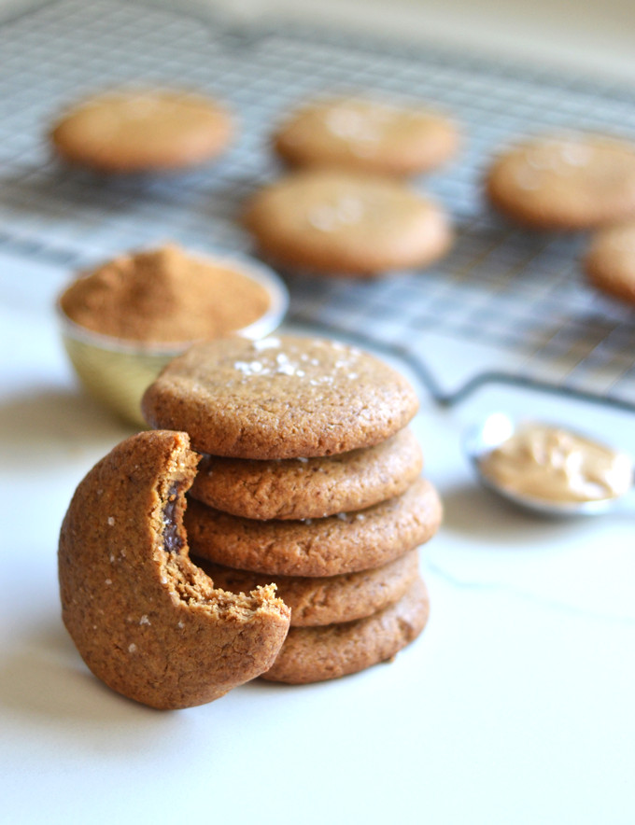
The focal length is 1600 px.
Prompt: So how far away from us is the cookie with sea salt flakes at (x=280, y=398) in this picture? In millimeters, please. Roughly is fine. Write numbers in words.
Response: three hundred sixty-two millimetres

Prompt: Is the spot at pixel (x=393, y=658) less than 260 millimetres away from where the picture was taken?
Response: no

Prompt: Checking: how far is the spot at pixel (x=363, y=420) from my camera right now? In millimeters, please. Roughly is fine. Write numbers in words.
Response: three hundred fifty-nine millimetres

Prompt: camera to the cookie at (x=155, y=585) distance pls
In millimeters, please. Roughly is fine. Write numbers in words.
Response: three hundred forty-two millimetres

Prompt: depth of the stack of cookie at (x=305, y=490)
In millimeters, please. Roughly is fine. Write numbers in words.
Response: three hundred fifty-five millimetres

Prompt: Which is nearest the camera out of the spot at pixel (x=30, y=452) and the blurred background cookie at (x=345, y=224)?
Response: the spot at pixel (x=30, y=452)

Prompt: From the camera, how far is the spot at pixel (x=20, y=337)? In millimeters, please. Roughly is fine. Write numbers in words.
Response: five hundred eighteen millimetres

